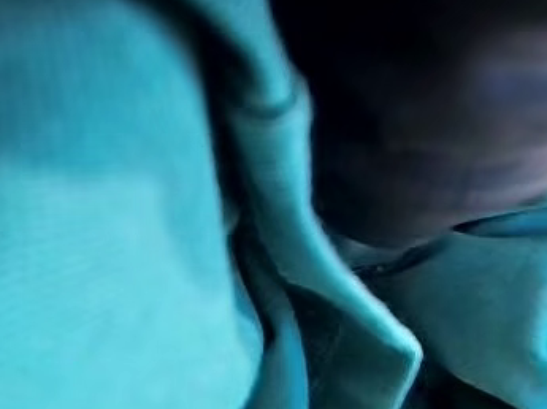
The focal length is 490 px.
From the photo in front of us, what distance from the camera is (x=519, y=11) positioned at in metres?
0.056

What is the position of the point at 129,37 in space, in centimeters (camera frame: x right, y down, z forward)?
(-1.4, -1.6, 4.8)

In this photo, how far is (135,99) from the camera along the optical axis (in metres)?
0.049

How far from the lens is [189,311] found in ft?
0.197

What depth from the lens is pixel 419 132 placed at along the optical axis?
0.224 ft

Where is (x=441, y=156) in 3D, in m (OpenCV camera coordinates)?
(0.023, -0.007, 0.071)

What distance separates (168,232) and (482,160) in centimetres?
4.5

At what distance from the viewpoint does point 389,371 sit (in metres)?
0.081

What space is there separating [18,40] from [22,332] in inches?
1.07

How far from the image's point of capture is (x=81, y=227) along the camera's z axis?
0.048 meters

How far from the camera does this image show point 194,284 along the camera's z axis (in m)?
0.060

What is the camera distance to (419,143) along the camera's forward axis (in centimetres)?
7.0

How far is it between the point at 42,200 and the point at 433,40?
0.152 feet

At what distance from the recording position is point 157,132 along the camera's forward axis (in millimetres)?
52

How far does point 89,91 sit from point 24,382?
30 mm

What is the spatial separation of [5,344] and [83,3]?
3.3 centimetres

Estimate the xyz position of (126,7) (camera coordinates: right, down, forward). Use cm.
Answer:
(-1.4, -1.9, 4.8)
